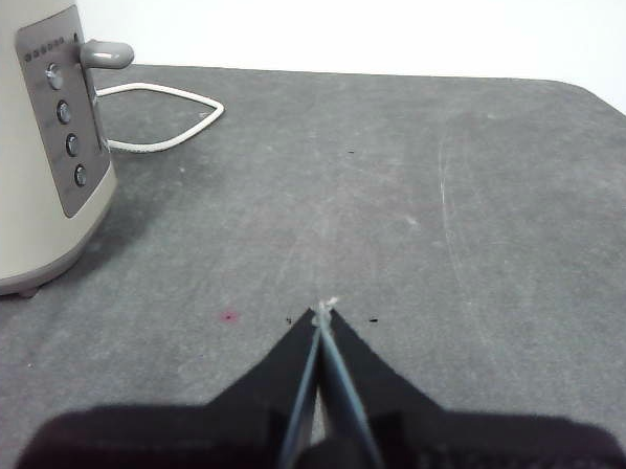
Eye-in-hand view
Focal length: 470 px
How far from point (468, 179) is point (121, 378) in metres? 0.345
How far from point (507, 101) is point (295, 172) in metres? 0.362
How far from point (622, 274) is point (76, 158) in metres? 0.383
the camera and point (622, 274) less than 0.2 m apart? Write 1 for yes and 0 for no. 0
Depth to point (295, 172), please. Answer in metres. 0.454
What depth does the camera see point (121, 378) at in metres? 0.256
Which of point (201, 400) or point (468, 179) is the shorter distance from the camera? point (201, 400)
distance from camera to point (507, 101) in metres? 0.642
